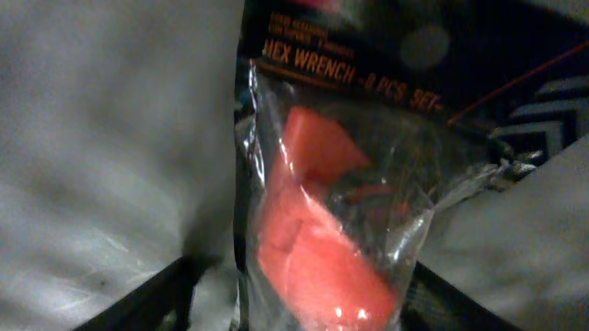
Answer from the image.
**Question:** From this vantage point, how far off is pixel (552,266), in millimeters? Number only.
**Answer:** 108

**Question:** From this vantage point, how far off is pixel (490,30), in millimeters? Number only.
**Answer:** 71

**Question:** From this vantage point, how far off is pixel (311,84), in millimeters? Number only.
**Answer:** 73

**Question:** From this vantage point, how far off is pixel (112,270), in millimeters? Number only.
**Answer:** 89

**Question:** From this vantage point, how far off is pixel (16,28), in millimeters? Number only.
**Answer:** 65

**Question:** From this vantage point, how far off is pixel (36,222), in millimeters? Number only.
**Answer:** 81

